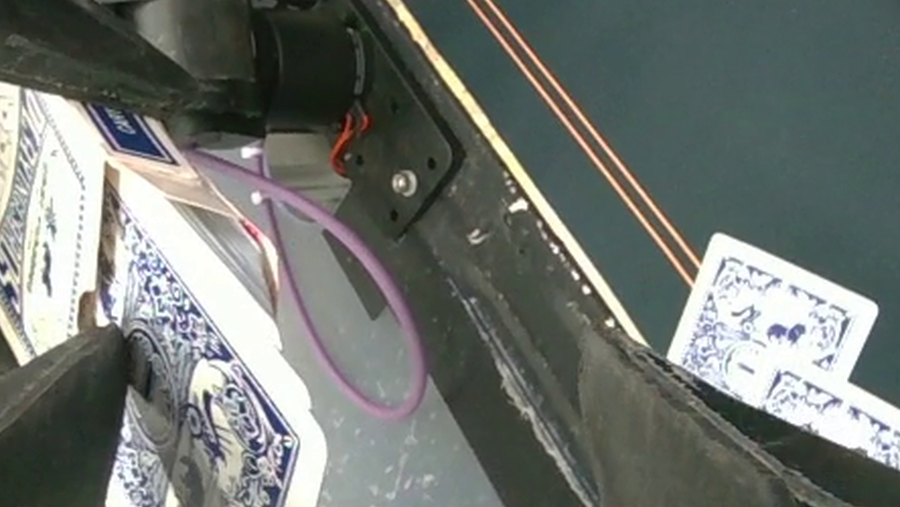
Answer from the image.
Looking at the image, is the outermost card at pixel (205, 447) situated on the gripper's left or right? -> Left
